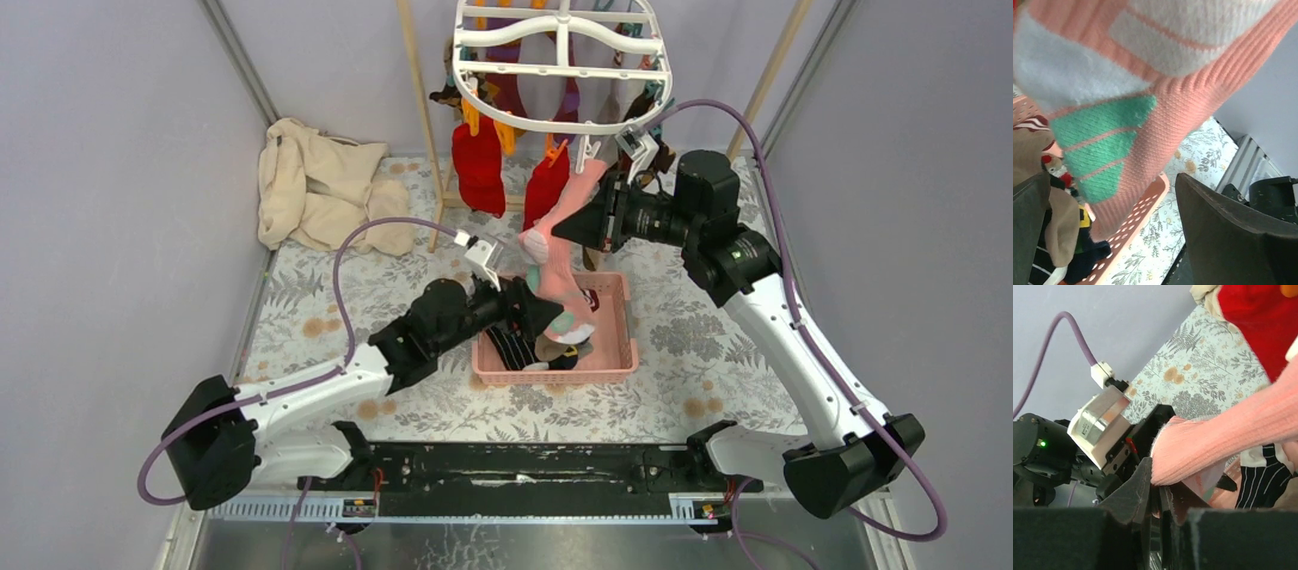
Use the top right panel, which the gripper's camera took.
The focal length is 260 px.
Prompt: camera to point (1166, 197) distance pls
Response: 455 mm or so.

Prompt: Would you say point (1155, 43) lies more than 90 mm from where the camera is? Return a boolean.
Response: false

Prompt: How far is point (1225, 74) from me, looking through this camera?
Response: Somewhere near 92 mm.

